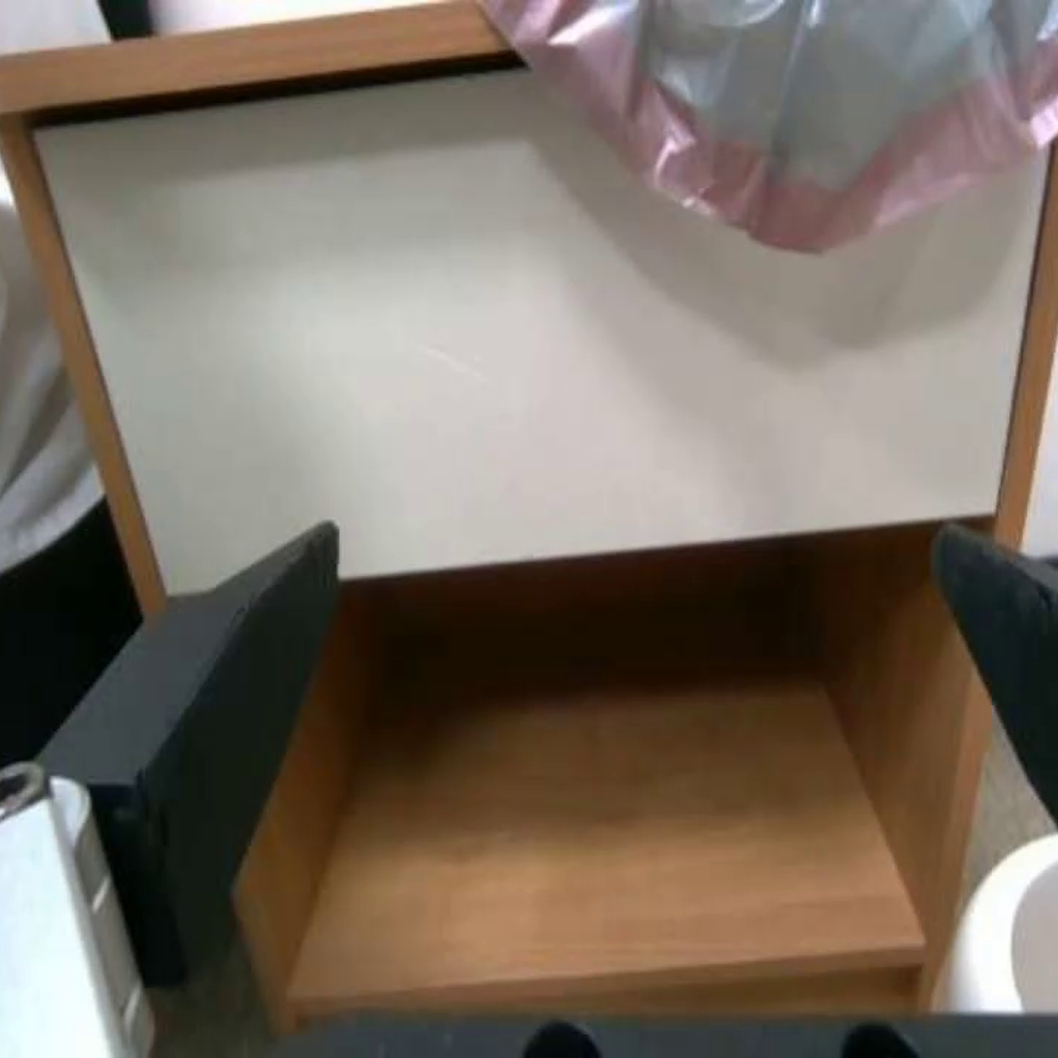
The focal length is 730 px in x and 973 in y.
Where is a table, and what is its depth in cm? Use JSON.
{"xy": [526, 351], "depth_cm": 27.4}
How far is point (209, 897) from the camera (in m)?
0.082
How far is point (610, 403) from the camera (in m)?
0.281
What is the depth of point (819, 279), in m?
0.265
